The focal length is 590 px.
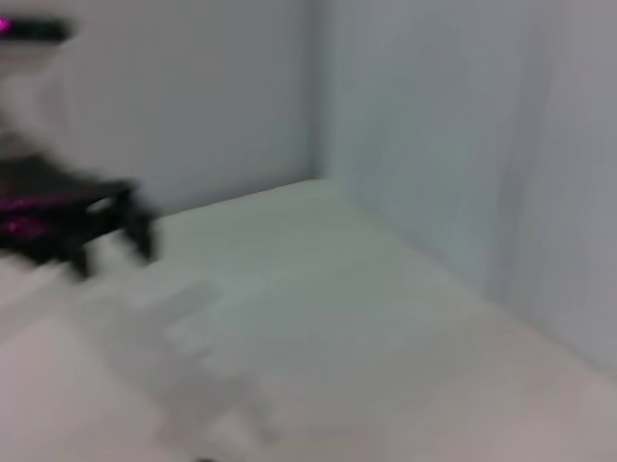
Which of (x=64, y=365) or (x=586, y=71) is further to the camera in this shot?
(x=64, y=365)

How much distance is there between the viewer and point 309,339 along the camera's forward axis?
0.608 meters

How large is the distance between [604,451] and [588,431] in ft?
0.066

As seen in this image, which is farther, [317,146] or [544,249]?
[317,146]

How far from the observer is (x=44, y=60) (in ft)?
2.350

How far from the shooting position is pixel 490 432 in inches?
19.45

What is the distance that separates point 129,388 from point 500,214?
403mm

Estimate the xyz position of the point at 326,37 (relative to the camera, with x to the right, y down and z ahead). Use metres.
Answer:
(0.026, -0.277, 0.861)

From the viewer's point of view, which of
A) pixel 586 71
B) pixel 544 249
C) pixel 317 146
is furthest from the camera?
pixel 317 146

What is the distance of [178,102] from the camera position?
2.669 feet

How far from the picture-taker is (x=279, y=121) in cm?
89.6

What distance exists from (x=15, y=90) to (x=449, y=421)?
606 mm

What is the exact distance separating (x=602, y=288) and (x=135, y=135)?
1.944ft

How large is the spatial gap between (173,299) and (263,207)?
0.238 metres

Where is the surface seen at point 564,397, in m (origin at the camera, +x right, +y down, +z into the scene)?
(0.221, 0.144, 0.518)

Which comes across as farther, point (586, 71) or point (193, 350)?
point (193, 350)

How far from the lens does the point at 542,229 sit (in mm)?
568

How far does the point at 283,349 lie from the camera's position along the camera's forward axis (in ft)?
1.966

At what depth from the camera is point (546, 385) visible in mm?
531

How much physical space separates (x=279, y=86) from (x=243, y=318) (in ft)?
1.240

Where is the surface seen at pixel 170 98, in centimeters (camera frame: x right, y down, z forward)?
(-18.5, -17.8, 80.5)

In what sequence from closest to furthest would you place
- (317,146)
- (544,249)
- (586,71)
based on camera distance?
1. (586,71)
2. (544,249)
3. (317,146)

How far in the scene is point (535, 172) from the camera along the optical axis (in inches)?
21.94
